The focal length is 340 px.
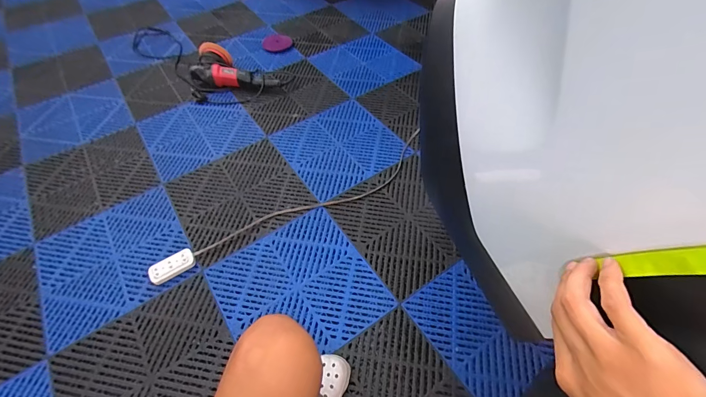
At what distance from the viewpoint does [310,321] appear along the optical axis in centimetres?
88.9

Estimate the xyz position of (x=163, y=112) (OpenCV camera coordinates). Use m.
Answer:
(-0.764, -0.348, 1.387)

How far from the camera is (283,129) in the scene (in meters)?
1.321

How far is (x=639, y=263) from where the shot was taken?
253 millimetres

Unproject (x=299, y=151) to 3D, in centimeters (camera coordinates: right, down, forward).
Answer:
(-19.4, -17.2, 124.9)

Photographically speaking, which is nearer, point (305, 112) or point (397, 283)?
point (397, 283)

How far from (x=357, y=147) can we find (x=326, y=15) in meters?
0.968

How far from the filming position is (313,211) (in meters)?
1.090

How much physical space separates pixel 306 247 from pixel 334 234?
0.091m

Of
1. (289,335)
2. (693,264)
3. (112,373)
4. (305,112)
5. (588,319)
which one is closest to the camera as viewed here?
(693,264)

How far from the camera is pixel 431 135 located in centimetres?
51.3

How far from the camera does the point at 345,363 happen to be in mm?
807

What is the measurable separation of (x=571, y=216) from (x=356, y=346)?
60.5 cm

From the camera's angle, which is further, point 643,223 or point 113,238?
point 113,238

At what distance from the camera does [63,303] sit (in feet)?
3.027

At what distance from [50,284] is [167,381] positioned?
46.7 centimetres

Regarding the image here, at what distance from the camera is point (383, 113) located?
134.0 cm

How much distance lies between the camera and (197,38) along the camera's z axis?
5.691 feet

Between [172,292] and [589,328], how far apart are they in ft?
3.193

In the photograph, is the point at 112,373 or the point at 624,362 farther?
the point at 112,373

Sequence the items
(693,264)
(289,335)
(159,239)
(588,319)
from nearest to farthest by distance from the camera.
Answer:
(693,264) → (588,319) → (289,335) → (159,239)

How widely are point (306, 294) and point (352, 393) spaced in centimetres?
26.9

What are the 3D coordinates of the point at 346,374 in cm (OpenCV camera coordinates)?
(-1.5, 40.5, 78.8)
